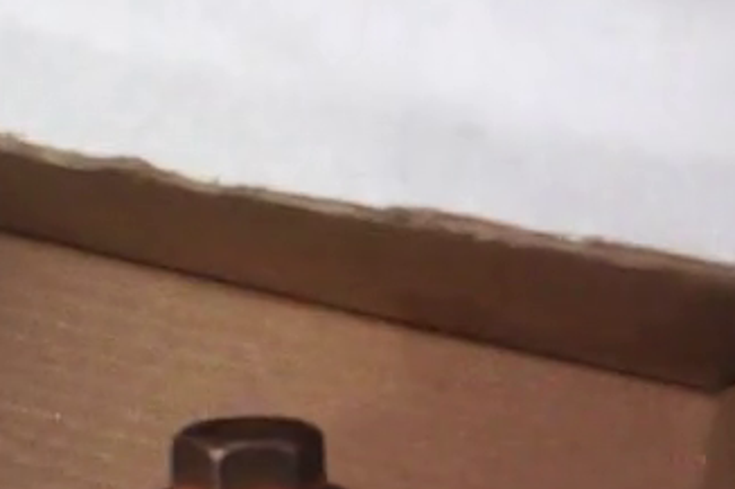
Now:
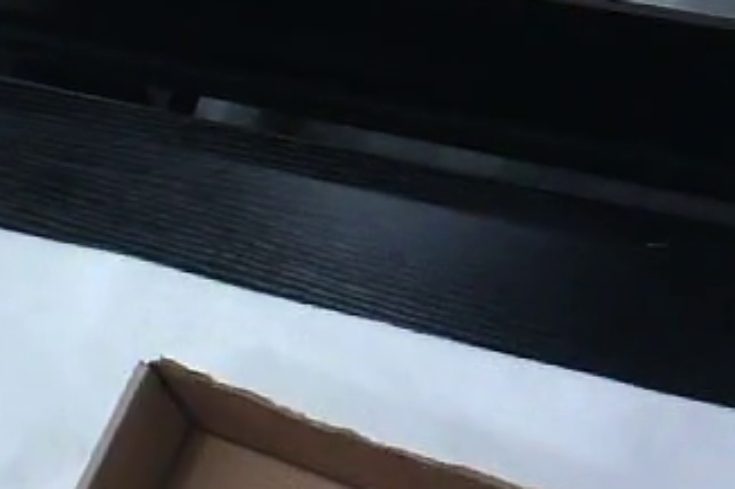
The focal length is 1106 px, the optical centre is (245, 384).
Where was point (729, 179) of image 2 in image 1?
out of view
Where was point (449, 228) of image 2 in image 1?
out of view
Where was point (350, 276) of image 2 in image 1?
out of view
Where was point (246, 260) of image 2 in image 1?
out of view
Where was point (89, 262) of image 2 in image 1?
out of view
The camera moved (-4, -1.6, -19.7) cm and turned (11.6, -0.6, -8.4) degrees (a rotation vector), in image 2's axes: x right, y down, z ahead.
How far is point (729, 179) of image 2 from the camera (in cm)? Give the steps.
Match in image 1: out of view, so can't triangulate
Depth by eye ~ 40.9 cm
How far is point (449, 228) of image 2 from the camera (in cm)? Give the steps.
Match in image 1: out of view, so can't triangulate
Depth by eye ~ 42.2 cm
